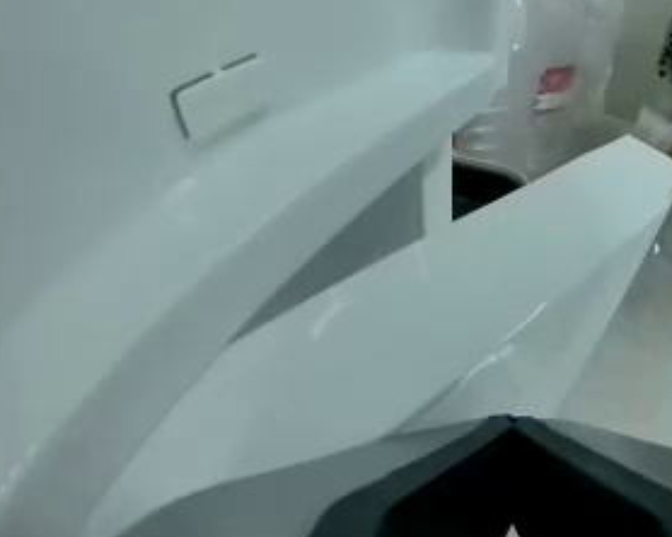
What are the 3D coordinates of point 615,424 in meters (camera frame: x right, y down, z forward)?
(0.337, 0.220, 0.360)

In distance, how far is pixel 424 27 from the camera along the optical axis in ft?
0.489

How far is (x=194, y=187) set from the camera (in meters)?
0.109

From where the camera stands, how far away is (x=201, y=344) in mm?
115

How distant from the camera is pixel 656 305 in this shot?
1.429 ft

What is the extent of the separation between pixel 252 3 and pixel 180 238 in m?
0.068

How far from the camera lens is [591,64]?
64.7cm

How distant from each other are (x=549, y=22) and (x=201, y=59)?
670mm

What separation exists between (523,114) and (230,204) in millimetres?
551

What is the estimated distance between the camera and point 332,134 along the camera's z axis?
11.8 cm

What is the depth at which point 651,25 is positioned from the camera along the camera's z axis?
23.83 inches

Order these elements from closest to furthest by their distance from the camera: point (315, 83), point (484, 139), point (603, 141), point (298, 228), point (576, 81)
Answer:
point (298, 228)
point (315, 83)
point (484, 139)
point (576, 81)
point (603, 141)

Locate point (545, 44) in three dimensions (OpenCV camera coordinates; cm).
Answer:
(33.8, -41.0, 50.7)

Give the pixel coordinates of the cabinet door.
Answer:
(458,313)

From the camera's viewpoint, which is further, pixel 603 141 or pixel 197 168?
pixel 603 141

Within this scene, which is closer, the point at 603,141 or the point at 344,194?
the point at 344,194

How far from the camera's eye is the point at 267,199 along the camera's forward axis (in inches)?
4.04

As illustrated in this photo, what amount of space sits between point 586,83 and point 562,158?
0.207 meters
